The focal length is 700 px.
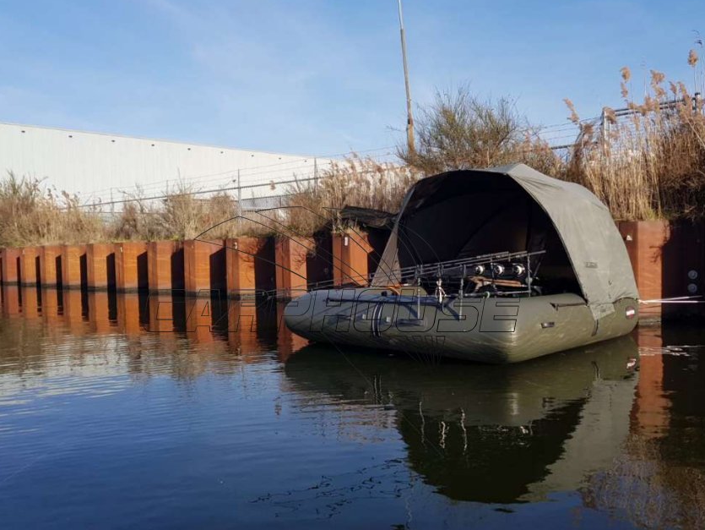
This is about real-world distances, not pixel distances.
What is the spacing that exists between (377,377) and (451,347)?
35.2 inches

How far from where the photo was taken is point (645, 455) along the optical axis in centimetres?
486

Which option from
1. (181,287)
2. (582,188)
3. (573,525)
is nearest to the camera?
(573,525)

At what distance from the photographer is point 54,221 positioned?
28276 millimetres

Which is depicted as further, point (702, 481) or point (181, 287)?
point (181, 287)

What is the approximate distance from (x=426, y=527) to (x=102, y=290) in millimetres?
20793

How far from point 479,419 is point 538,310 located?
7.65ft

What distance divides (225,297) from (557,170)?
8965 millimetres

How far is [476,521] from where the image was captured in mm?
3851

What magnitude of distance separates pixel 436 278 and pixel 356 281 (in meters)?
3.98

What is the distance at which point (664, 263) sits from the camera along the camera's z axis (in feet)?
37.8

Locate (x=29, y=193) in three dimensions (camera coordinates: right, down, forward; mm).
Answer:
(-14525, -3223, 31327)

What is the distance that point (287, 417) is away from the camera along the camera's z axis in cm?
611

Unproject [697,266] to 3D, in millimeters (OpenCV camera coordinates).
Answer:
(5532, 31, 11396)

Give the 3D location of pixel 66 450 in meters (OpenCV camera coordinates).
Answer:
(-2.16, 1.39, 5.21)

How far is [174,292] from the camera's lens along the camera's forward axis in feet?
64.6

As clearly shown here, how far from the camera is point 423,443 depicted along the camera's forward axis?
5.27 meters

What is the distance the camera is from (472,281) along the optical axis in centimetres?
946

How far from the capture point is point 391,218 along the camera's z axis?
47.7 feet

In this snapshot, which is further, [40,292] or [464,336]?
[40,292]

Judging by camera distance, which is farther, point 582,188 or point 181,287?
point 181,287

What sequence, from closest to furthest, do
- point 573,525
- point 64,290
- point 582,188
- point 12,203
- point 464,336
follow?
point 573,525 < point 464,336 < point 582,188 < point 64,290 < point 12,203

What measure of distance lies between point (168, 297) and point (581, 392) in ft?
47.5
